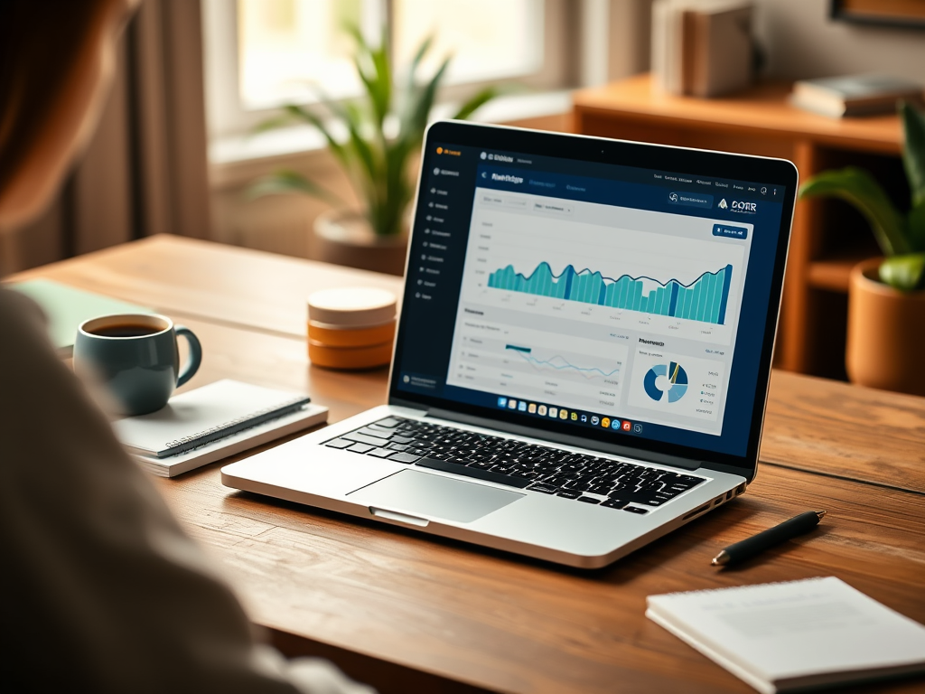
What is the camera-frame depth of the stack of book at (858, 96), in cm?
352.1
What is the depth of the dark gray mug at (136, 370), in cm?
181.0
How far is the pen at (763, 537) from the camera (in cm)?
163.0
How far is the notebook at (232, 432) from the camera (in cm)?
181.1
